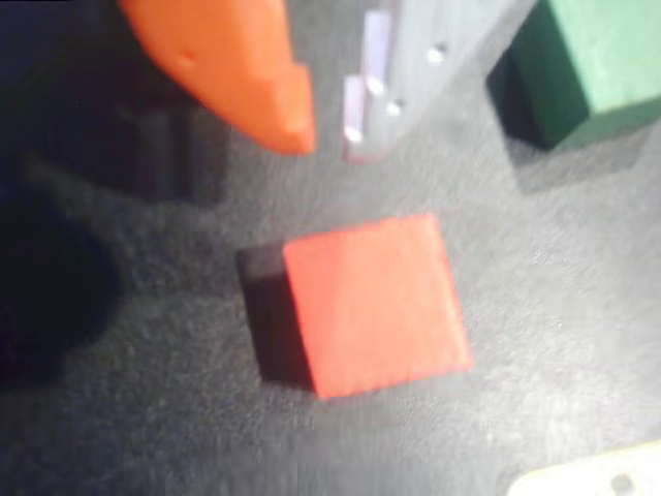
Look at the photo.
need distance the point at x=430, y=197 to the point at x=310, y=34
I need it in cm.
5 centimeters
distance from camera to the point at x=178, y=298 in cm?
15 centimeters
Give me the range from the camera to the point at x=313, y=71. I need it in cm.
15 centimeters
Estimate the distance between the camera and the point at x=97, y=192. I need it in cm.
15 centimeters
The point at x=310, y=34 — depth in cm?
15 centimeters
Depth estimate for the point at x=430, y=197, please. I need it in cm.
15 centimeters
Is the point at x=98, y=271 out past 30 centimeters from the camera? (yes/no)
no
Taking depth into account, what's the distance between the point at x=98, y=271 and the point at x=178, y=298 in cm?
2 centimeters
